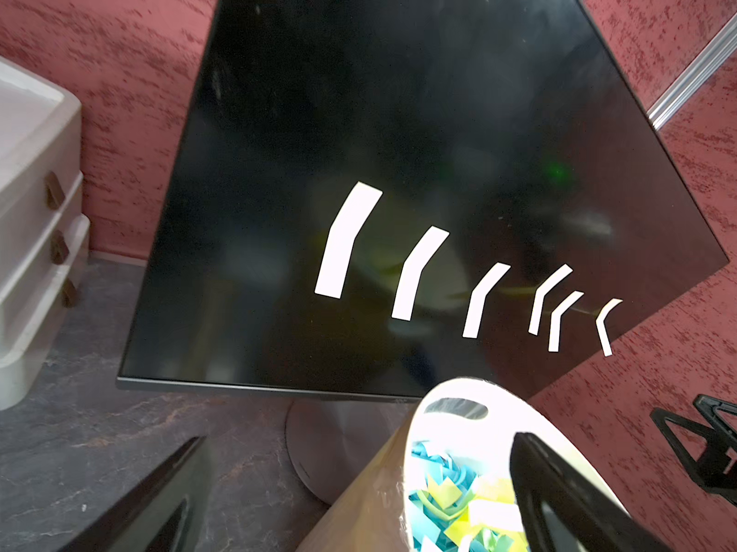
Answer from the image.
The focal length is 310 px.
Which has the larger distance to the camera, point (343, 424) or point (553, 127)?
point (343, 424)
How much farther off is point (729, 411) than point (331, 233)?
~0.121 m
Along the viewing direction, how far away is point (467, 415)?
~0.349 m
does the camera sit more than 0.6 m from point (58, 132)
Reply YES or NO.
NO
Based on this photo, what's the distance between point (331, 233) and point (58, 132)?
~0.359 m
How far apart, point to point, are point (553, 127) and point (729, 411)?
~0.358 m
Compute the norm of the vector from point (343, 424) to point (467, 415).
~0.261 m
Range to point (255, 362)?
~0.275 m
